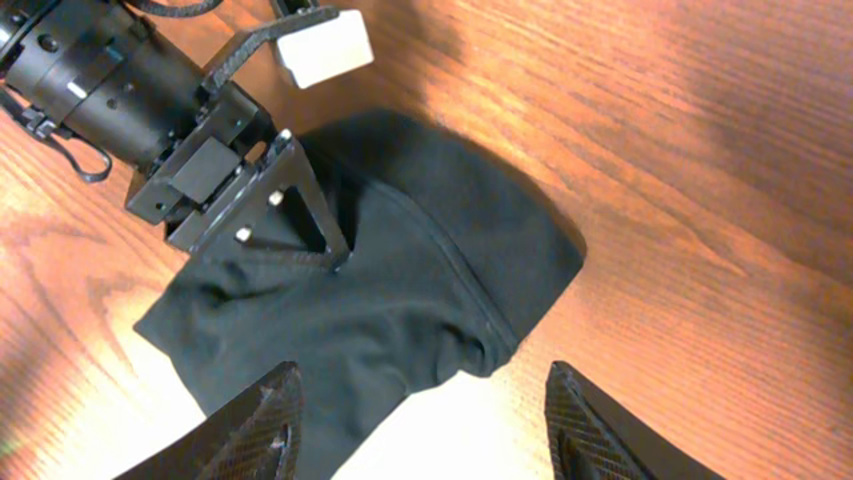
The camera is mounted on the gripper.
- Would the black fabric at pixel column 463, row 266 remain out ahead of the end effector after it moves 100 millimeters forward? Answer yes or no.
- Yes
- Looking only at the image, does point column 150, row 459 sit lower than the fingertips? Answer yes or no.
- Yes
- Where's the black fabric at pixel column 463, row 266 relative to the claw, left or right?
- right
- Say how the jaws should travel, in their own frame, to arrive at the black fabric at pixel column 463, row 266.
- 24 millimeters to the right, 56 millimeters down and 166 millimeters forward
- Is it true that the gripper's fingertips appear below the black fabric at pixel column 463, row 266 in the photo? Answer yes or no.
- Yes
